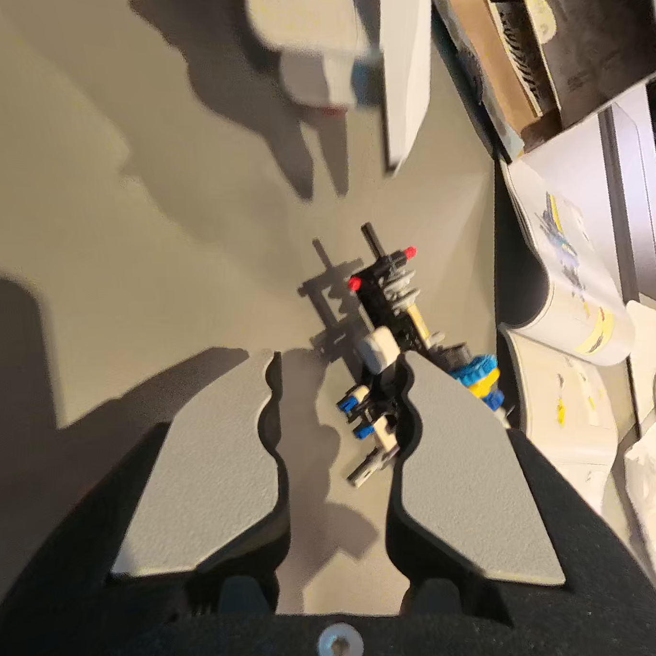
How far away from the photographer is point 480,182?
30.3 centimetres

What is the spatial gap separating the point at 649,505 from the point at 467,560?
0.40 metres

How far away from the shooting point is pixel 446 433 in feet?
0.29

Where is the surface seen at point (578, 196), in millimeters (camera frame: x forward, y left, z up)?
(399, -251, 126)

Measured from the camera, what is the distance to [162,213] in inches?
6.49

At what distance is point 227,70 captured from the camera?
0.659 feet

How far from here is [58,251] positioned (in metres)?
0.14

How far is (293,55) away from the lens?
0.638 ft

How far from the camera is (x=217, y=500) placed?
2.76 inches

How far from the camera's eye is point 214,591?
0.196ft

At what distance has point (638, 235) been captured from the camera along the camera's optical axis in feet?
1.56

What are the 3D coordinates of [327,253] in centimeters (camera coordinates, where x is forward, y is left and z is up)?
(20.5, -0.1, 3.5)

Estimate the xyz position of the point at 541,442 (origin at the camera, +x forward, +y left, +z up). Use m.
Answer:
(0.239, -0.140, -0.077)

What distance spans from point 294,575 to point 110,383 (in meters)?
0.11
